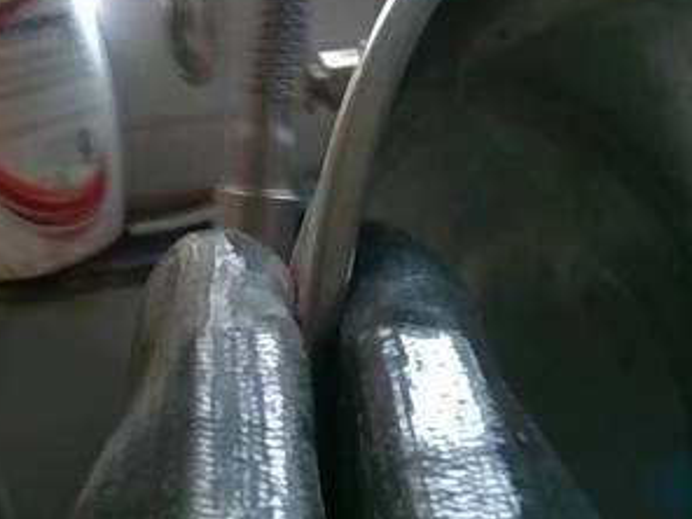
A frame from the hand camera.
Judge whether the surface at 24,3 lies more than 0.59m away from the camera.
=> No.
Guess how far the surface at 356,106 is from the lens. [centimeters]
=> Around 8.8cm.
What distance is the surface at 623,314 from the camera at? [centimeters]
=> Around 18.0cm.
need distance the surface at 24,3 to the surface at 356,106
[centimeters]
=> Around 34.0cm.
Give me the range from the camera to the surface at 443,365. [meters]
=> Around 0.072m.
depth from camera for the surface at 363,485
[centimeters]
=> Around 6.4cm.
